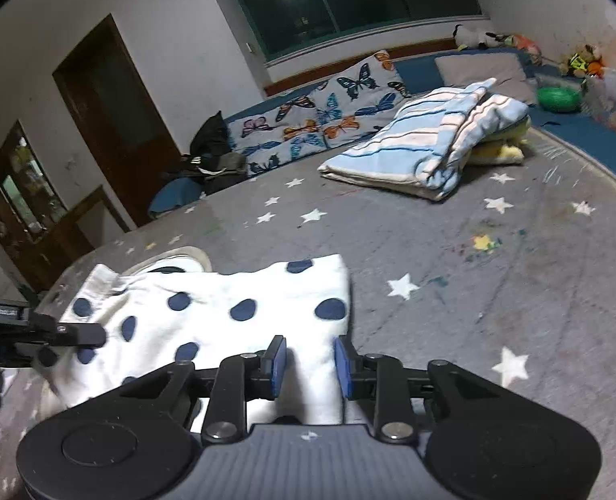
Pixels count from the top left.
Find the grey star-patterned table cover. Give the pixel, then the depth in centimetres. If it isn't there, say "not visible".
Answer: (450, 249), 21 cm
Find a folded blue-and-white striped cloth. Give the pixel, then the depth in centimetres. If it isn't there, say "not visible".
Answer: (430, 149), 27 cm
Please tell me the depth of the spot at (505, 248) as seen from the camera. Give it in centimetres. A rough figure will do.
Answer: ~19 cm
